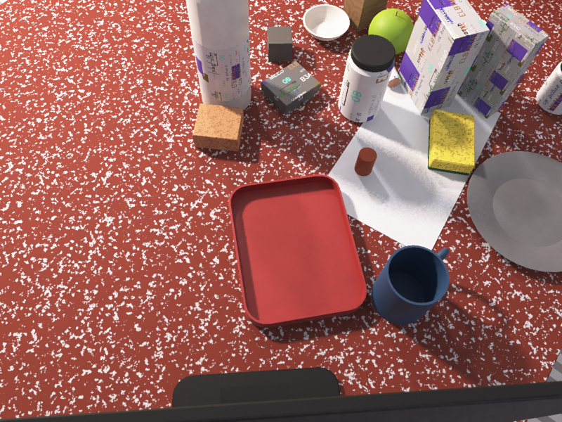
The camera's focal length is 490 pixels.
What's the depth of the tray at x=295, y=251 in this frame? No need to be exact. Use a full sentence.

The camera depth at the tray at x=295, y=251 is 75 centimetres.

What's the depth of the spot at x=535, y=378 in this frame? No need to be exact. Use a full sentence.

The camera depth at the spot at x=535, y=378 is 68 centimetres.

What's the depth of the box at x=218, y=127 in this frame? No need to be exact. Use a full sentence.

The camera depth at the box at x=218, y=127 is 81 centimetres.

What's the depth of the bowl at x=326, y=22 in this frame? No need to be exact. Use a full sentence.

The camera depth at the bowl at x=326, y=22 is 97 centimetres.

